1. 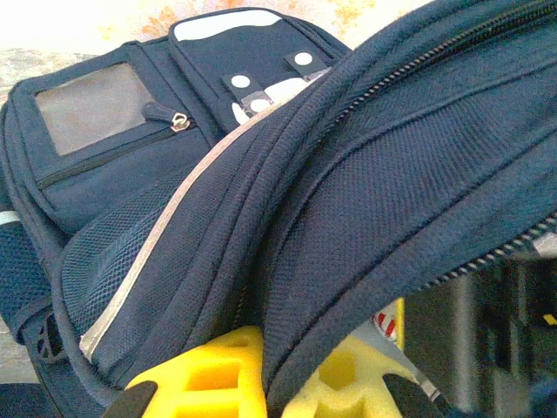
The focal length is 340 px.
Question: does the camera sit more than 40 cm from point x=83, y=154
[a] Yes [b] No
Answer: b

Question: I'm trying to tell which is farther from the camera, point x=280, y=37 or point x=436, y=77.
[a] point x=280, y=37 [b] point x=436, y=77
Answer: a

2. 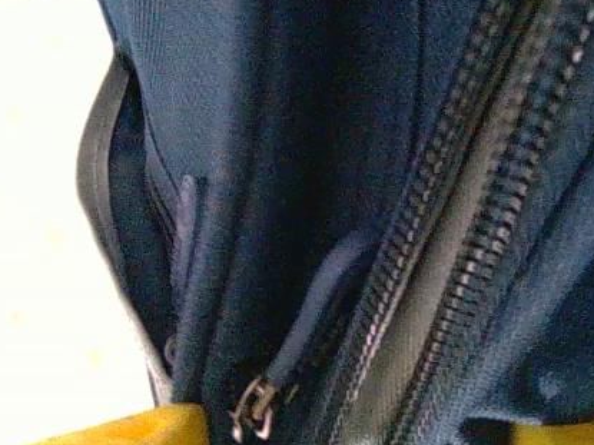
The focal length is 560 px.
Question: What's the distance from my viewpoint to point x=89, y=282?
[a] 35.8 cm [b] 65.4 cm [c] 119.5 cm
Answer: b

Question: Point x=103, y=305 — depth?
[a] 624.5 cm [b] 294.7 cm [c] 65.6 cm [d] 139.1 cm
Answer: c

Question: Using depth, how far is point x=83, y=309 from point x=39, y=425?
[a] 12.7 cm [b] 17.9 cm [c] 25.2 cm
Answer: a

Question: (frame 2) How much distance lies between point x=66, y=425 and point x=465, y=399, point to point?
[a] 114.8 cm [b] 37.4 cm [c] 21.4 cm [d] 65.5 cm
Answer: d

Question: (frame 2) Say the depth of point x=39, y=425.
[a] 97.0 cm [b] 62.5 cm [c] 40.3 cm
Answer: b

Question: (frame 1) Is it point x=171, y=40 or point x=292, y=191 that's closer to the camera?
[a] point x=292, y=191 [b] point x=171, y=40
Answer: a

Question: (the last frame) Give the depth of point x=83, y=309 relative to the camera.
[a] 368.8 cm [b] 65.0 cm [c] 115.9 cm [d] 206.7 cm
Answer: b

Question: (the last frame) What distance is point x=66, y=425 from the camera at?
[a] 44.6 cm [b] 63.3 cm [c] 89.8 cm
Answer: b

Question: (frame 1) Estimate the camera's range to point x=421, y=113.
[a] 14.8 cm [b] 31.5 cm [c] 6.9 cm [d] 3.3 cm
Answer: c

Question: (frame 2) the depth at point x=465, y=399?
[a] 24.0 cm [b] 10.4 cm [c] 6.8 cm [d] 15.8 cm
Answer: c

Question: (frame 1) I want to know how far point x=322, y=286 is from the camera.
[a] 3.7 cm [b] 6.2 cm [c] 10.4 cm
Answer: b

